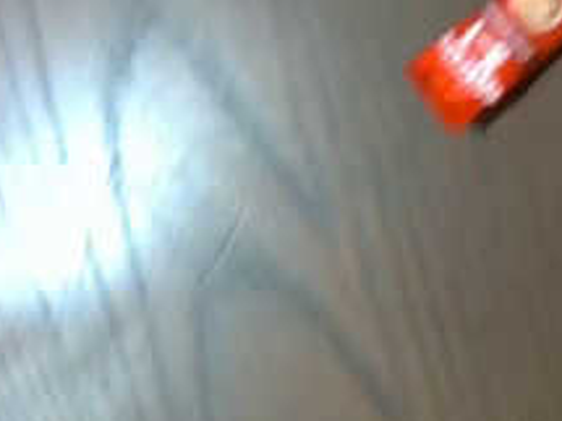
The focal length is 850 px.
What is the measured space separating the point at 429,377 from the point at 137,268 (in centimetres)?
11.6

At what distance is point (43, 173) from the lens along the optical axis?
34.0cm

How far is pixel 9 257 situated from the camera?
13.62 inches

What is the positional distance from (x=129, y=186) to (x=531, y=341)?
158 mm

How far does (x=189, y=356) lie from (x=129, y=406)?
0.102 ft

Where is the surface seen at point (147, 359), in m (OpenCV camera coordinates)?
(-0.048, 0.056, 0.336)

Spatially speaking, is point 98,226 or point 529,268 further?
point 98,226

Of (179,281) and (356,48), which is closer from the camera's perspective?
(356,48)

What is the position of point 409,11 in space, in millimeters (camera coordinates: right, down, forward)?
(45, -70, 299)

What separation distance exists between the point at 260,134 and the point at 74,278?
0.089 meters

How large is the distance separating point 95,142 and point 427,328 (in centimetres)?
13.9

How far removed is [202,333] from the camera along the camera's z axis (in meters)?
0.329

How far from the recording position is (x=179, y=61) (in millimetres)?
322

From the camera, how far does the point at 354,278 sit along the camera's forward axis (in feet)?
1.023

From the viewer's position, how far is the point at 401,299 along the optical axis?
308mm

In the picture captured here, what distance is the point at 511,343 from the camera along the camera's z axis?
29.8cm

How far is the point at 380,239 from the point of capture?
30.8cm

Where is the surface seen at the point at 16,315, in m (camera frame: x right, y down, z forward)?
(-0.096, 0.040, 0.347)

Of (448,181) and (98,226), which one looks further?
(98,226)

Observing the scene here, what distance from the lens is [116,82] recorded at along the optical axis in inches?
12.96

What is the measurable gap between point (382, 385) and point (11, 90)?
173mm
